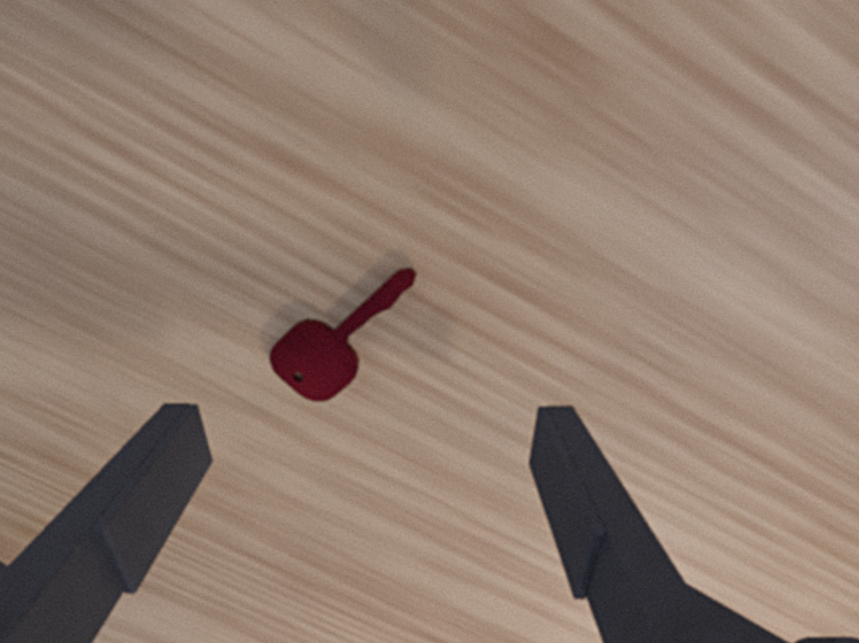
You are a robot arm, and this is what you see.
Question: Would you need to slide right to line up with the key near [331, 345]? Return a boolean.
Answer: false

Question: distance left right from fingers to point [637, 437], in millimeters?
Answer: 86 mm right

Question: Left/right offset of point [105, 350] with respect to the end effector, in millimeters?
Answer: 101 mm left

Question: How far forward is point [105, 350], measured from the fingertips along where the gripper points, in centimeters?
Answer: 5.6 cm

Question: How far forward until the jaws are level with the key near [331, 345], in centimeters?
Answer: 4.3 cm

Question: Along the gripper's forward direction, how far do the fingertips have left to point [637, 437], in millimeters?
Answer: 34 mm

